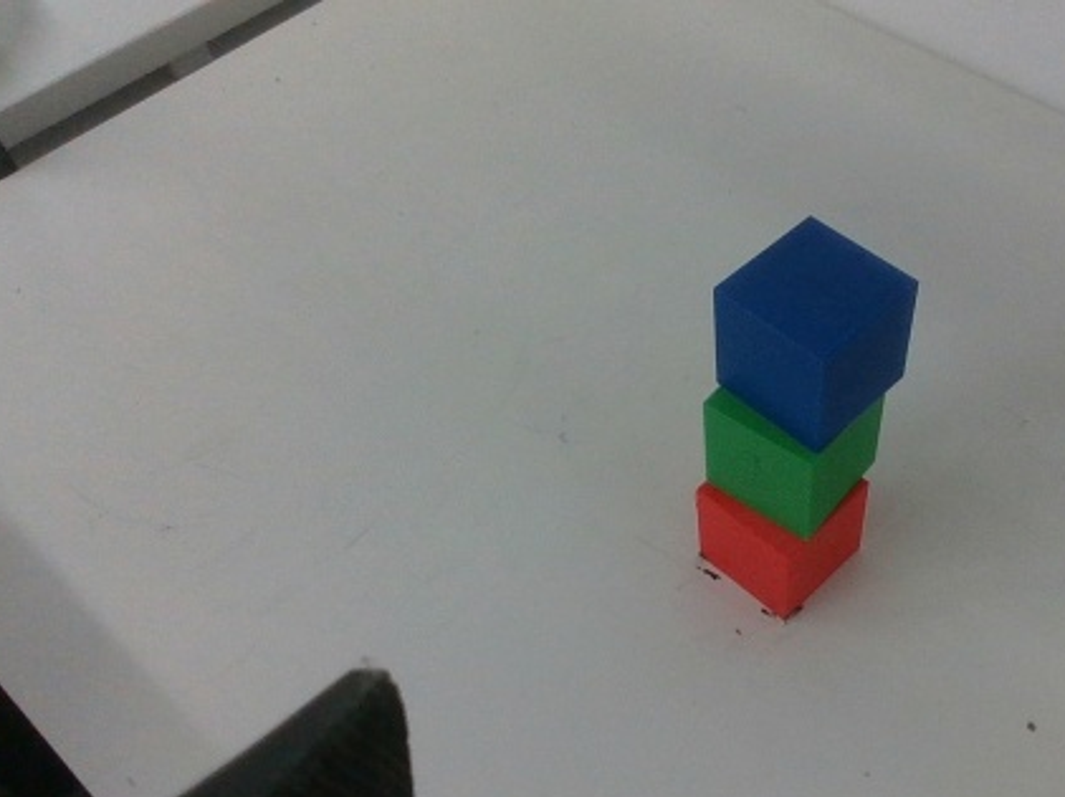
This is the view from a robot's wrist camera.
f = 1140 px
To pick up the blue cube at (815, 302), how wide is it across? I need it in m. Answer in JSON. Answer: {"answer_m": 0.068}
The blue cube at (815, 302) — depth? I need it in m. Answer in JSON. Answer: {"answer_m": 0.370}
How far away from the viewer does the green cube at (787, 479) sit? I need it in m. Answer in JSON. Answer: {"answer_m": 0.412}
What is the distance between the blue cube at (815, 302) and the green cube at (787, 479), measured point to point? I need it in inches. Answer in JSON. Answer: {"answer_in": 2.8}
